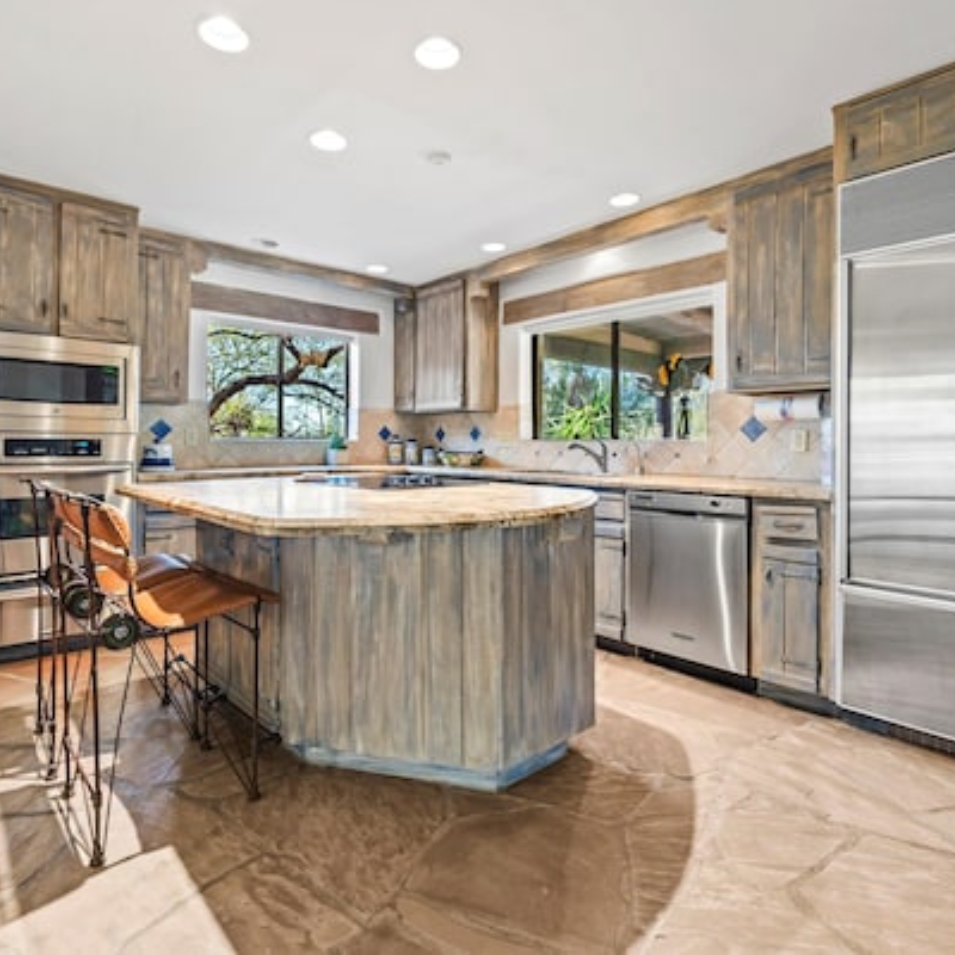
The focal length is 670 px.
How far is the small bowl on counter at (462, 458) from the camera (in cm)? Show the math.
Edges: (439, 458), (487, 459)
True span ≈ 39.6 cm
Span in the image = √((487 - 439)² + (459 - 458)²) = 48 px
Distance = focal length · true span / span in the image = 670 · 39.6 / 48 = 552.8 cm
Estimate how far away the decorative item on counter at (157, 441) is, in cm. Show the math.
Edges: (157, 418), (157, 469)
True span ≈ 33.5 cm
Span in the image = 469 - 418 = 51 px
Distance = focal length · true span / span in the image = 670 · 33.5 / 51 = 440.1 cm
